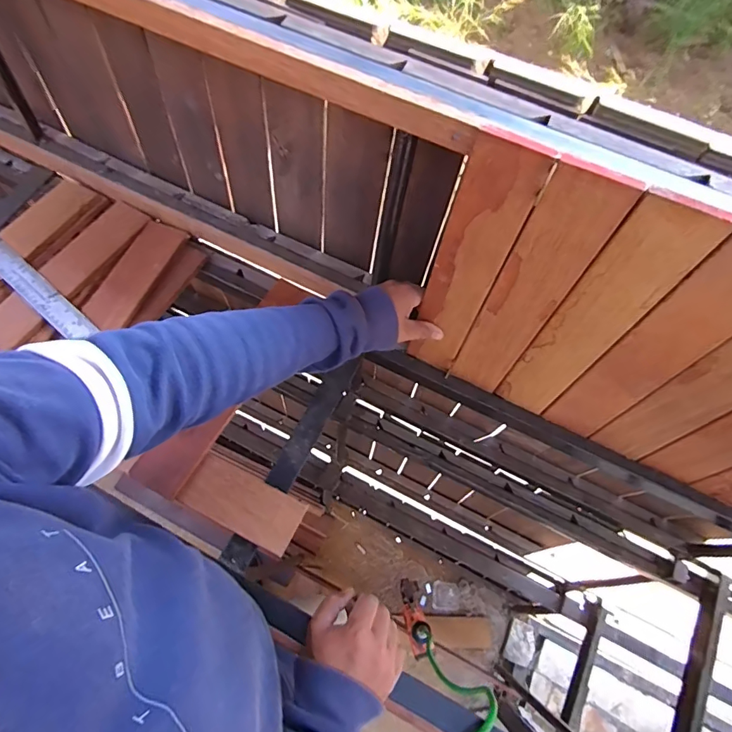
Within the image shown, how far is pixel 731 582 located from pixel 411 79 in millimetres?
904

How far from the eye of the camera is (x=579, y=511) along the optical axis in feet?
2.573

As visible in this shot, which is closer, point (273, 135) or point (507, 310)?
point (507, 310)

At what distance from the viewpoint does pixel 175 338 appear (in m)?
0.370

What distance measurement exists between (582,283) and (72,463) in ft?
1.444

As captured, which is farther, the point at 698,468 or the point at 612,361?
the point at 698,468

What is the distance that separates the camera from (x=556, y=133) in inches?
14.04

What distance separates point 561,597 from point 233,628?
0.937 meters

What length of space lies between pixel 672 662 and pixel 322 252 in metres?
1.128

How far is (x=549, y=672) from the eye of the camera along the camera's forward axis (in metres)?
1.212

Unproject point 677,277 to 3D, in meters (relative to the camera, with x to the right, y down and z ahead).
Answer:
(0.258, -0.073, 0.364)

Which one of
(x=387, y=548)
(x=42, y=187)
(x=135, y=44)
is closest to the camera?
(x=135, y=44)

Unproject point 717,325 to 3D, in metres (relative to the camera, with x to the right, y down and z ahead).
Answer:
(0.305, -0.035, 0.382)

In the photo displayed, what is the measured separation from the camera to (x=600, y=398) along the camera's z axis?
0.527 meters

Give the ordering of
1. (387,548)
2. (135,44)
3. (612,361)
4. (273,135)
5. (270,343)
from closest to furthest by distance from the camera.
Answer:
(270,343) → (612,361) → (273,135) → (135,44) → (387,548)

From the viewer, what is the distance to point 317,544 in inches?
49.88

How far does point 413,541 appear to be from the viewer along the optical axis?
4.272ft

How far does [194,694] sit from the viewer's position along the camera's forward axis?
0.257m

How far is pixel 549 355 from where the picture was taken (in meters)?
0.505

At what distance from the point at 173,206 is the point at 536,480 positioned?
0.758 metres

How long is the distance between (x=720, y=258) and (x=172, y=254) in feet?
2.123

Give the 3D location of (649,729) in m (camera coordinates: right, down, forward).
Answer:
(0.745, 0.953, 1.158)
